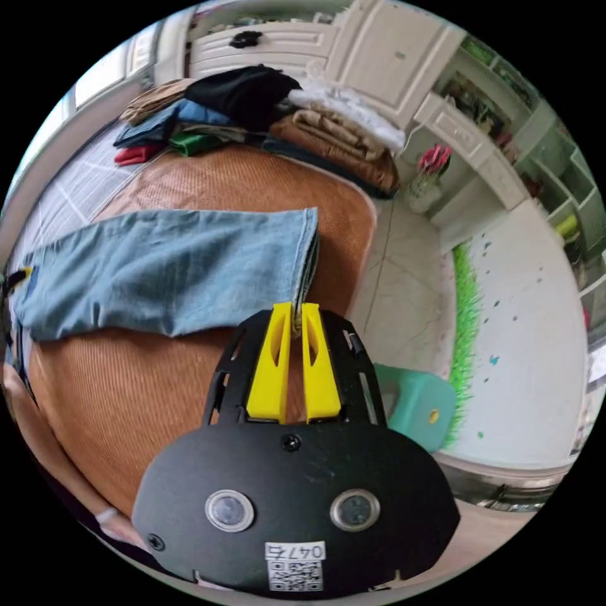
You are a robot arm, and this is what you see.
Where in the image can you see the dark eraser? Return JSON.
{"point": null}
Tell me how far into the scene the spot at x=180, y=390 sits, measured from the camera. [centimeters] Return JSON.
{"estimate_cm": 20.1}
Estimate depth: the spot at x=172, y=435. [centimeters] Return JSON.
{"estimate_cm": 17.5}
